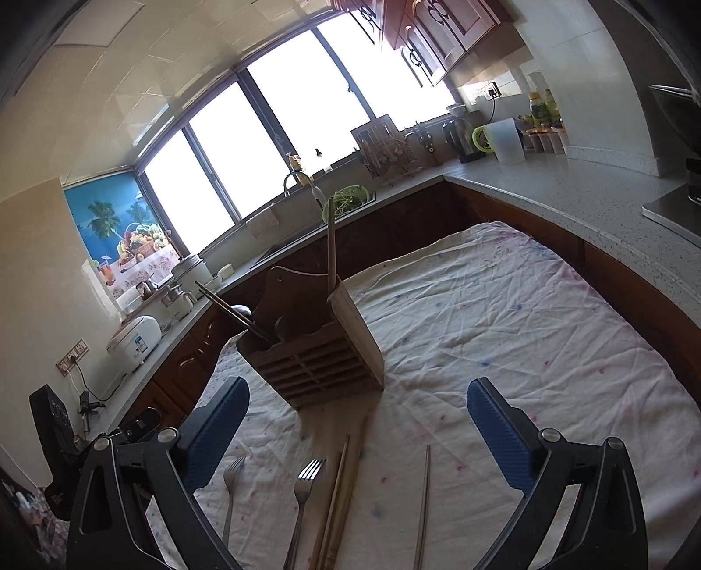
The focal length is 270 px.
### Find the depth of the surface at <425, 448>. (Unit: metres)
0.232 metres

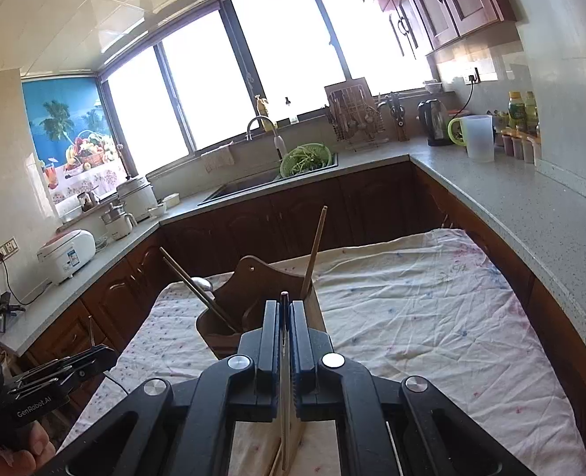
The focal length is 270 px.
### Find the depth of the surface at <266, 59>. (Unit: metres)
1.667 metres

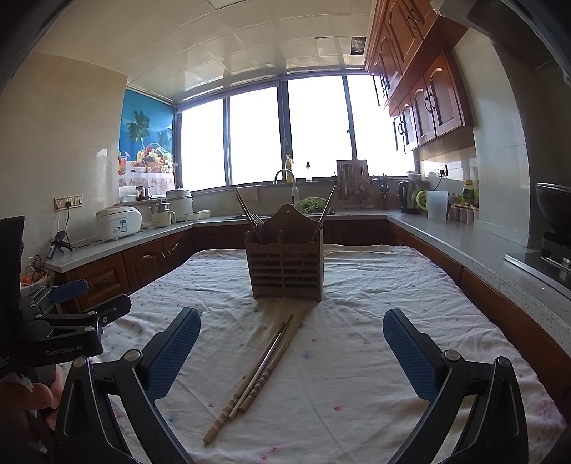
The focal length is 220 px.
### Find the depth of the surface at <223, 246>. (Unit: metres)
1.596 metres

